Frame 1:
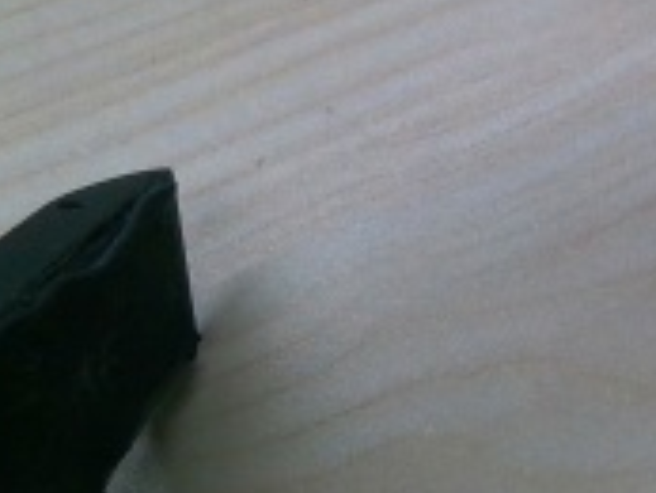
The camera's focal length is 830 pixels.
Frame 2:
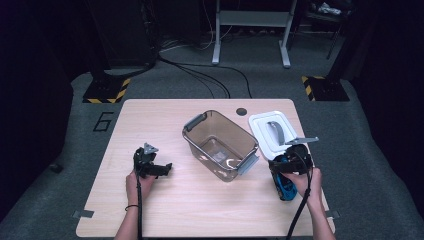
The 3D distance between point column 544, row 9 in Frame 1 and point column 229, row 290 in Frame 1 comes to 59mm.
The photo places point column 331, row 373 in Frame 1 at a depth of 104mm.
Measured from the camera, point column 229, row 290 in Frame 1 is 110mm away.
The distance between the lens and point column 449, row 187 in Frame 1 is 109mm.
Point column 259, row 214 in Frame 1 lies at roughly 113mm from the camera.
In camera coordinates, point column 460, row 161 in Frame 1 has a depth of 110mm.
